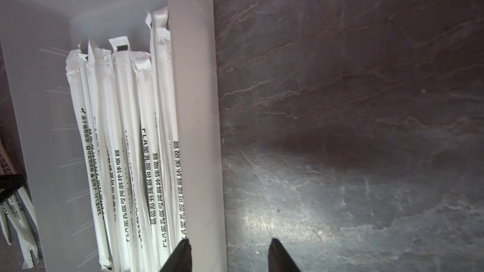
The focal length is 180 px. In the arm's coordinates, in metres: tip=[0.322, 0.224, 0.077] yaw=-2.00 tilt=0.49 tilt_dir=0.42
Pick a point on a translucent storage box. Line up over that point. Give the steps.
Translucent storage box: pixel (49, 19)
Where the gripper would land: (257, 200)
Offset right in the image ≈ -0.208 m
Offset up in the image ≈ 0.153 m
Image right, in the arm's axes = (cos(yaw), sin(yaw)) = (cos(-2.00), sin(-2.00)) = (-0.416, -0.909)
Image up, in the arm's axes = (-sin(yaw), cos(yaw)) = (0.909, -0.416)
Move = offset right × image right + offset up × image up = -0.208 × (-0.416, -0.909) + 0.153 × (0.909, -0.416) = (0.226, 0.125) m
Goal = tip + move = (0.322, 0.224) + (0.226, 0.125) = (0.548, 0.349) m
Length of the move = √(0.226² + 0.125²) = 0.258 m
Lined up before the move (within 0.02 m)? 0.258 ≥ 0.02, so no
